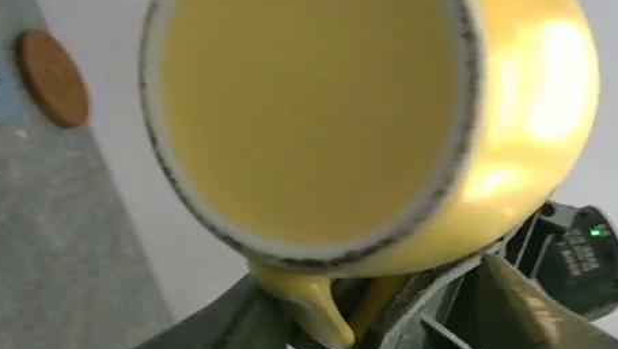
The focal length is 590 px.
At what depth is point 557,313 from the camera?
0.096m

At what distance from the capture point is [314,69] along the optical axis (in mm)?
88

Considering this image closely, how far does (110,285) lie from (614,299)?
0.524 meters

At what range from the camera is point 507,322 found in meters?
0.098

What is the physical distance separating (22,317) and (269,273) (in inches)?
17.93

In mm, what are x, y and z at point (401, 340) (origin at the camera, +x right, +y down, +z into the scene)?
(26, 45, 157)

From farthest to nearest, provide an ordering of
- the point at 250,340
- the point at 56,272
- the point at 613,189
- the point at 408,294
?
the point at 613,189, the point at 56,272, the point at 408,294, the point at 250,340

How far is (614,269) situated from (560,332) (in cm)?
21.8

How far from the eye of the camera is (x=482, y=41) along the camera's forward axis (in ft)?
0.252

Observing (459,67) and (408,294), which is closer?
(459,67)

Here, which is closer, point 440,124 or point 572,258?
point 440,124

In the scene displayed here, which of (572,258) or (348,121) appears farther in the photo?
(572,258)

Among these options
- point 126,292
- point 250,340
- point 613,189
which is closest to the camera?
point 250,340

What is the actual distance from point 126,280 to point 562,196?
55.4cm

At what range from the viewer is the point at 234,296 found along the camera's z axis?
113 mm

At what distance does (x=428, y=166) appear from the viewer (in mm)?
83

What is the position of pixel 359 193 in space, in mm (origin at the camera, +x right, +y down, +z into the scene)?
(8, 3, 87)

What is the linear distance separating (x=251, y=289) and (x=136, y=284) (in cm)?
62.6

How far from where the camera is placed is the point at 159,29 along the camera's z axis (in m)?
0.096

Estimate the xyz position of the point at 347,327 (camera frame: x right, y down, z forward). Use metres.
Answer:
(0.009, 0.035, 0.135)

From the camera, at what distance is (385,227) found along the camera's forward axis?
0.086 meters

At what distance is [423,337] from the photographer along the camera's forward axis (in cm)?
18.2

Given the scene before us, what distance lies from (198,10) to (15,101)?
0.571 m
